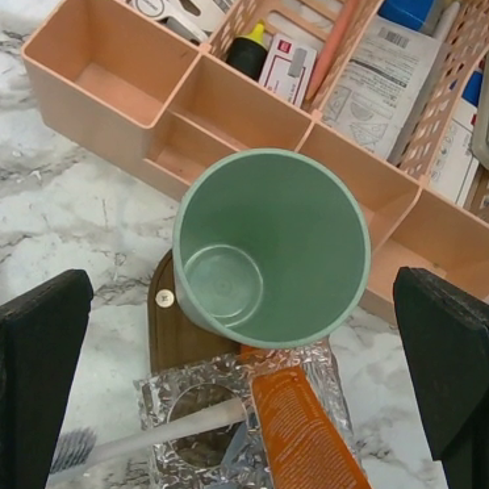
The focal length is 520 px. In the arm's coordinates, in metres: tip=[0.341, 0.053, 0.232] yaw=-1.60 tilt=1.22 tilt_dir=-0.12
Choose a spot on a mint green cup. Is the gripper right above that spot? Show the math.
Mint green cup: pixel (270, 238)
Spot straight below the gripper: (209, 309)
Gap right in the image ≈ 0.047 m
Gap up in the image ≈ 0.054 m
Image right, in the arm's axes = (cos(yaw), sin(yaw)) = (cos(-1.60), sin(-1.60)) = (-0.029, -1.000)
Image up, in the arm's axes = (-sin(yaw), cos(yaw)) = (1.000, -0.029)
Move = gap right × image right + gap up × image up = 0.047 × (-0.029, -1.000) + 0.054 × (1.000, -0.029) = (0.053, -0.049) m
New position = tip + move = (0.341, 0.053) + (0.053, -0.049) = (0.394, 0.004) m
Distance to move = √(0.053² + (-0.049)²) = 0.072 m
Lined up (within 0.02 m)? 0.072 ≥ 0.02, so no
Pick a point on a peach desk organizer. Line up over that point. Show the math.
Peach desk organizer: pixel (150, 100)
Spot straight below the gripper: (209, 309)
Gap right in the image ≈ -0.026 m
Gap up in the image ≈ 0.173 m
Image right, in the arm's axes = (cos(yaw), sin(yaw)) = (cos(-1.60), sin(-1.60)) = (-0.029, -1.000)
Image up, in the arm's axes = (-sin(yaw), cos(yaw)) = (1.000, -0.029)
Move = gap right × image right + gap up × image up = -0.026 × (-0.029, -1.000) + 0.173 × (1.000, -0.029) = (0.174, 0.021) m
New position = tip + move = (0.341, 0.053) + (0.174, 0.021) = (0.515, 0.074) m
Distance to move = √(0.174² + 0.021²) = 0.175 m
Lined up before the move (within 0.02 m)? 0.175 ≥ 0.02, so no
